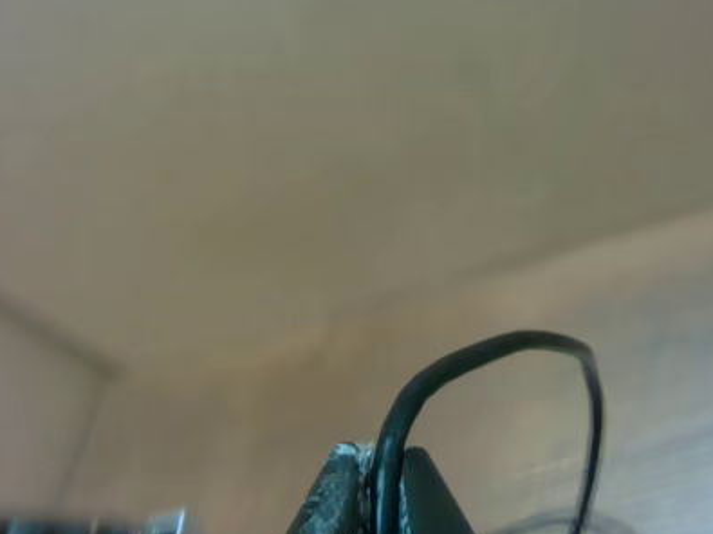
[request] What's the distance from my viewpoint to the spot at pixel column 645, row 453, in inches?
[reply] 21.6
[request] Between the spot at pixel column 509, row 453 and the spot at pixel column 76, row 327, what's the distance, in inches?
[reply] 29.8
[request] How far would I have to move to get from the spot at pixel column 681, row 159 to the spot at pixel column 309, row 477 in a straight line, in inches?
[reply] 23.3
[request] What's the as-the-crow-flies distance from the spot at pixel column 304, row 347 to the spot at pixel column 645, row 453, in inches?
[reply] 20.2
